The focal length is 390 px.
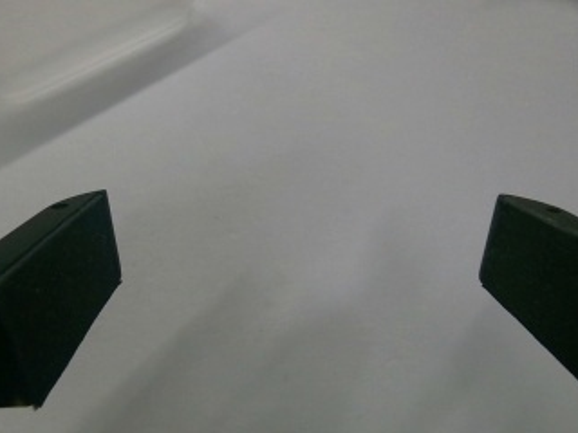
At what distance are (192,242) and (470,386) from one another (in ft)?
0.330

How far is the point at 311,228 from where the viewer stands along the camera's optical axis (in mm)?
147

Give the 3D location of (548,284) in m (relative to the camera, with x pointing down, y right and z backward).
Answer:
(0.011, 0.044, -0.067)

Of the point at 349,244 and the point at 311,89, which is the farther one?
the point at 311,89

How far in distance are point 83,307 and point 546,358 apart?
130mm

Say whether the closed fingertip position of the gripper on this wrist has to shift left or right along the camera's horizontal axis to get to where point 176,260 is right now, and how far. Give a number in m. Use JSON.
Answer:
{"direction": "left", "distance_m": 0.046}

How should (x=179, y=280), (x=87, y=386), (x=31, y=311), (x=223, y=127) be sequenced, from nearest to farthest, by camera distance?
(x=31, y=311)
(x=87, y=386)
(x=179, y=280)
(x=223, y=127)

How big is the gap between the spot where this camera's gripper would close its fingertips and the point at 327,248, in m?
0.031

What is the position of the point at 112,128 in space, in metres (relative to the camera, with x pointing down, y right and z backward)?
(-0.040, -0.081, -0.175)

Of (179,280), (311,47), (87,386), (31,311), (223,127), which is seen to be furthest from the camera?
(311,47)

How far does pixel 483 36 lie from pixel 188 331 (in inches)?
8.54

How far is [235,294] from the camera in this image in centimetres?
13.1

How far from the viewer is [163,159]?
165mm

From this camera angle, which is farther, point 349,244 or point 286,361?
point 349,244

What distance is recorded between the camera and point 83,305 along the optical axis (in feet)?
0.250

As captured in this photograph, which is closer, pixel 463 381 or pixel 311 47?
pixel 463 381

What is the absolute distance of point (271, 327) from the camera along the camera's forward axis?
0.125 meters

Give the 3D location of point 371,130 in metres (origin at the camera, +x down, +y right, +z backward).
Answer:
(-0.038, 0.037, -0.177)

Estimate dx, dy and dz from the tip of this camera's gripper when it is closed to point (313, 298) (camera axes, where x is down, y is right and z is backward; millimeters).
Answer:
(21, 3, -18)

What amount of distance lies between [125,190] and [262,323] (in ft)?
0.259

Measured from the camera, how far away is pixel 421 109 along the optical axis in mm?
186

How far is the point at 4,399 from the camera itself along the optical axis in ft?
0.195

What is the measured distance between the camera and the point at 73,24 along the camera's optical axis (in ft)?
0.588

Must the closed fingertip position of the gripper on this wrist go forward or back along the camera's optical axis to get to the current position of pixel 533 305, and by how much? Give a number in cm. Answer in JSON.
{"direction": "back", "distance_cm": 4.3}

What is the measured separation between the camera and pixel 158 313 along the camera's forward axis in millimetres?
126

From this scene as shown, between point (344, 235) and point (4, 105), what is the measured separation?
174 millimetres
